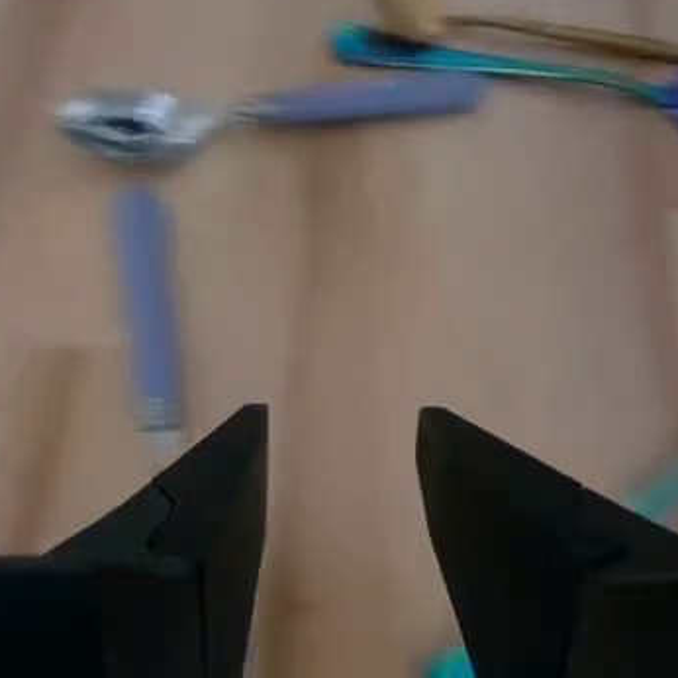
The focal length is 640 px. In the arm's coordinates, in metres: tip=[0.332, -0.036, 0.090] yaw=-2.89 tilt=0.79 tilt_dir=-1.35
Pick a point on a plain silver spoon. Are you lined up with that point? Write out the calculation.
Plain silver spoon: pixel (134, 122)
Going straight down, the gripper lands at: (319, 526)
Gap right in the picture: about -0.067 m
Gap up in the picture: about 0.139 m
Picture right, in the arm's axes = (cos(yaw), sin(yaw)) = (cos(-2.89), sin(-2.89)) = (-0.969, -0.249)
Picture up, in the arm's axes = (-sin(yaw), cos(yaw)) = (0.249, -0.969)
Move = gap right * picture right + gap up * picture up = -0.067 * (-0.969, -0.249) + 0.139 * (0.249, -0.969) = (0.100, -0.118) m
Goal = tip + move = (0.332, -0.036) + (0.100, -0.118) = (0.432, -0.154) m
Length of the move = sqrt(0.100^2 + (-0.118)^2) = 0.155 m
Lined up (within 0.02 m)? 0.155 >= 0.02, so no
